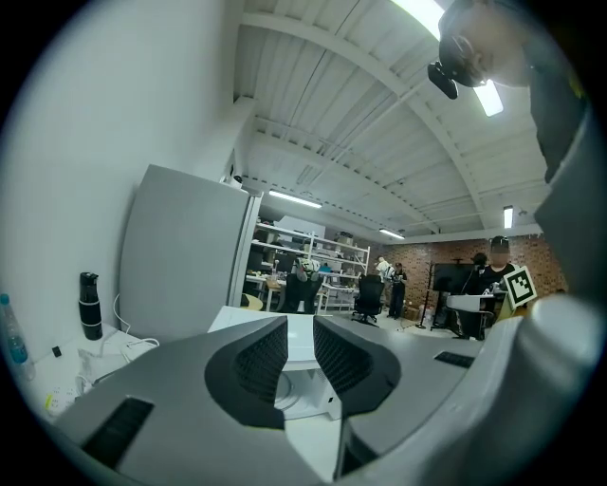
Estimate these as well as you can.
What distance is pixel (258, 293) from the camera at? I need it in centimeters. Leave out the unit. 244.4
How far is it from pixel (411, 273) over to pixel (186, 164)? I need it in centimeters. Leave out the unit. 582.6
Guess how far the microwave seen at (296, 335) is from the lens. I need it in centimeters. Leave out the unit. 37.4
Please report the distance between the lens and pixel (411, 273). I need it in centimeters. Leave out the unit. 412.0
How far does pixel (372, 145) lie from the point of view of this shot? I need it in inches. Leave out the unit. 66.5
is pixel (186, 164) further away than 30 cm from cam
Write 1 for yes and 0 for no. 1
